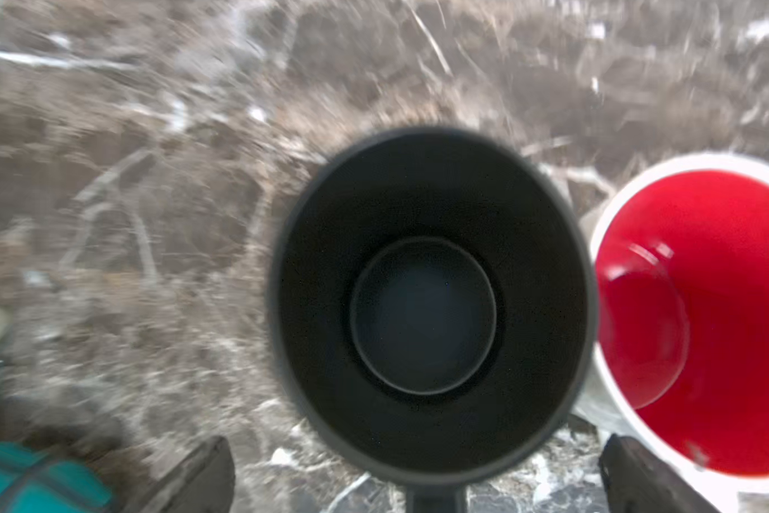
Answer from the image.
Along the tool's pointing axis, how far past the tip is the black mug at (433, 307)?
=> 7.7 centimeters.
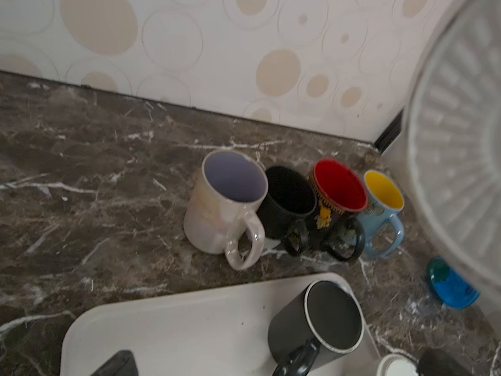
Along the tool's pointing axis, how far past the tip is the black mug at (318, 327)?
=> 15.6 centimeters.
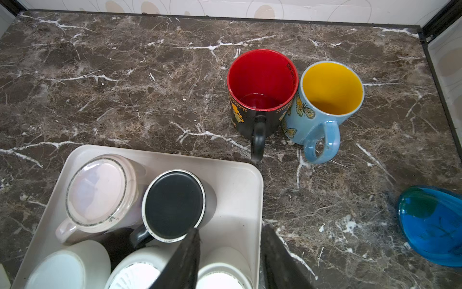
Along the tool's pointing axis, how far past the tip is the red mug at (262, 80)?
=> 26.1 centimeters.
